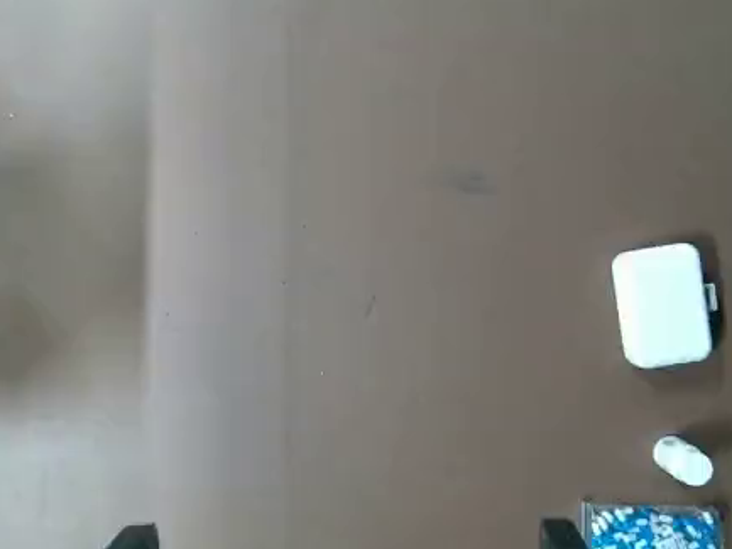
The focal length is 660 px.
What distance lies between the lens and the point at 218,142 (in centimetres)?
62.8

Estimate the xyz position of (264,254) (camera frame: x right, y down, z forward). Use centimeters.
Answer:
(-9.5, -1.9, 62.5)

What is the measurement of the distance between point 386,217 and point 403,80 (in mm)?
130

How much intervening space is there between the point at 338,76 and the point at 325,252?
0.17 m

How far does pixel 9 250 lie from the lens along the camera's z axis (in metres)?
0.64

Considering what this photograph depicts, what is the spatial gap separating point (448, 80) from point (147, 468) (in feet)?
1.54

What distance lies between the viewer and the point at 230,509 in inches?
24.58

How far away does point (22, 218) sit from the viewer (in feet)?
2.09

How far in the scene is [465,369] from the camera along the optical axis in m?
0.61

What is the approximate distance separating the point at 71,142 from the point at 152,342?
0.20 metres

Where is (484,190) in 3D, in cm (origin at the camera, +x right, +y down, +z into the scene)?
(11.2, -7.9, 61.6)

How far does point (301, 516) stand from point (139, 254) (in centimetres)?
29.4

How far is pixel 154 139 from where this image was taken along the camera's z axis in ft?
2.07

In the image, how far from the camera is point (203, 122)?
629mm

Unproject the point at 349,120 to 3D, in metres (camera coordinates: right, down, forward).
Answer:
(-0.015, -0.145, 0.623)

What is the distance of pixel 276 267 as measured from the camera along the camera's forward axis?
2.049ft

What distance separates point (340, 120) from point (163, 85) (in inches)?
6.76

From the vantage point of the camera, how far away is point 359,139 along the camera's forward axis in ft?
2.04
